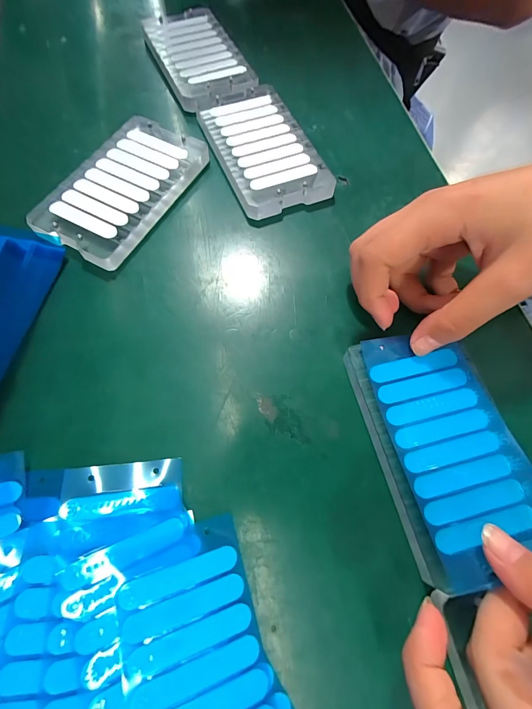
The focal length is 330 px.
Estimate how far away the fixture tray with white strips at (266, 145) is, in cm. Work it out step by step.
Endpoints: (247, 89), (309, 206)
Physical size ≈ 10.2 cm
Size in pixels = √((309 - 247)² + (206 - 89)²) = 132 px
Distance from the camera = focal length · physical size / size in pixels = 330 · 10.2 / 132 = 25.5 cm
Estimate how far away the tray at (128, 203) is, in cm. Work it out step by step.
Endpoints: (168, 130), (66, 246)
Physical size ≈ 11.1 cm
Size in pixels = √((168 - 66)² + (246 - 130)²) = 154 px
Distance from the camera = focal length · physical size / size in pixels = 330 · 11.1 / 154 = 23.8 cm
